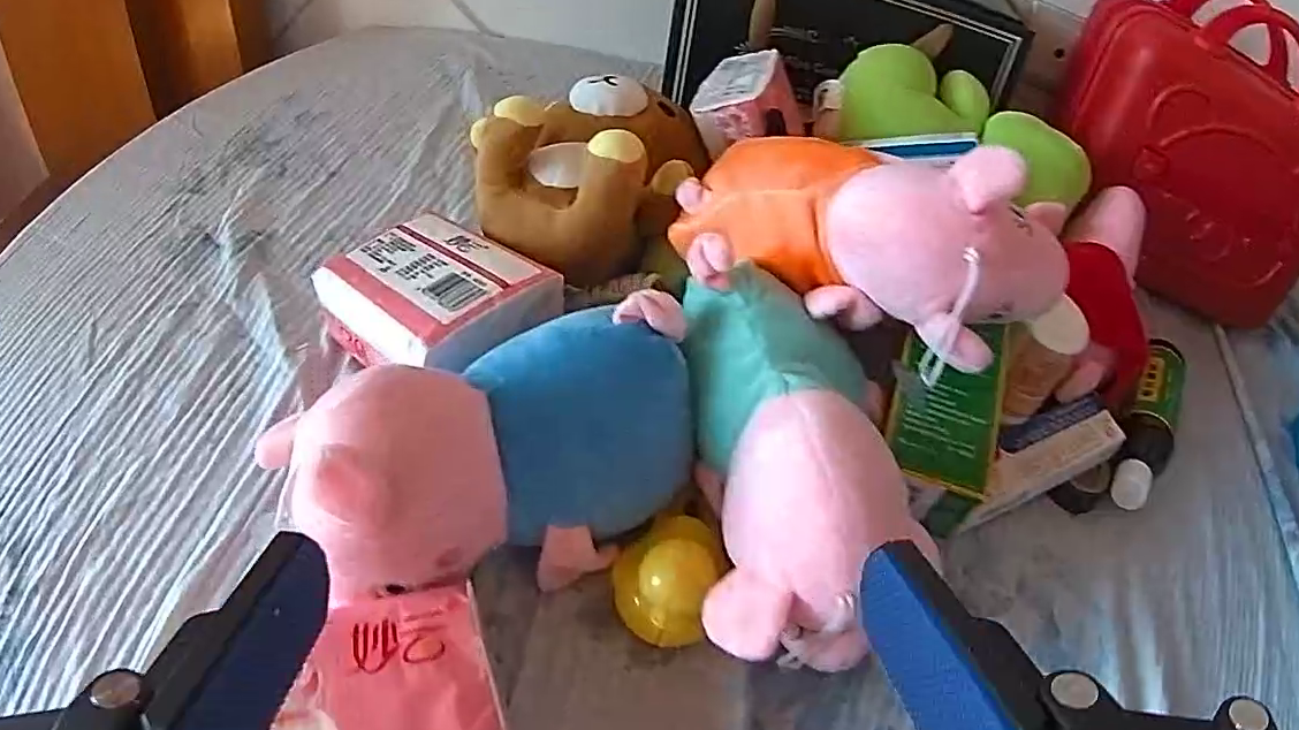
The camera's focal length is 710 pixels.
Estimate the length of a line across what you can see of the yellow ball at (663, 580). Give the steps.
Actual size ≈ 5.8 cm
Edge pixels: (644, 643), (685, 513)
Size in the image = sqrt((685 - 644)^2 + (643 - 513)^2) = 136 px
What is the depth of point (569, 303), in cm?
38.1
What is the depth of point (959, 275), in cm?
24.4
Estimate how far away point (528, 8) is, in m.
0.66
